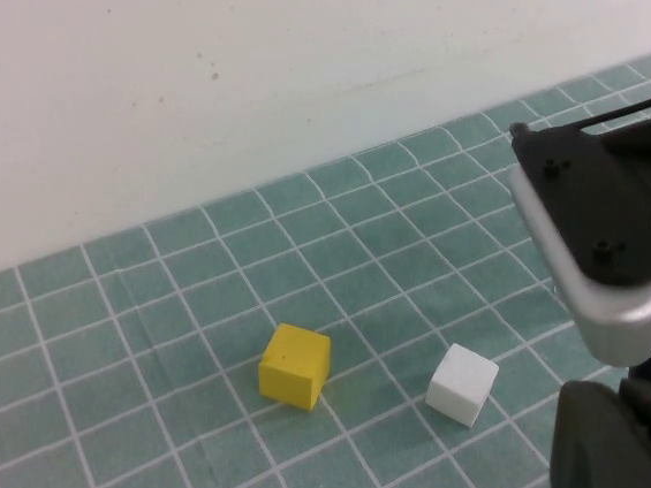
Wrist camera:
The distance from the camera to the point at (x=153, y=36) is 48.8 cm.
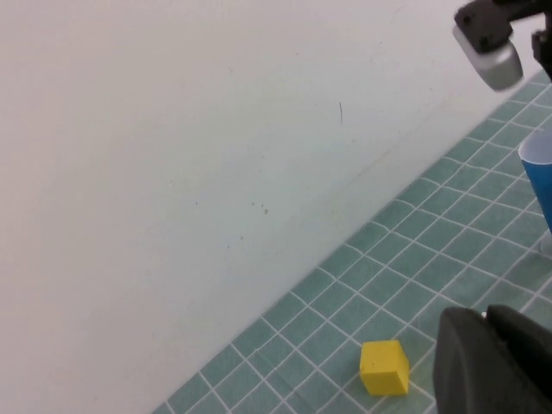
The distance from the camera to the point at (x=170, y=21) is 50.8 cm.
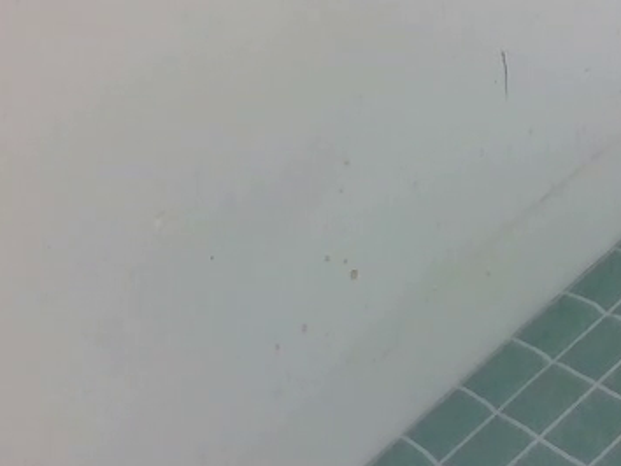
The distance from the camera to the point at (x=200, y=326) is 58.9 cm.
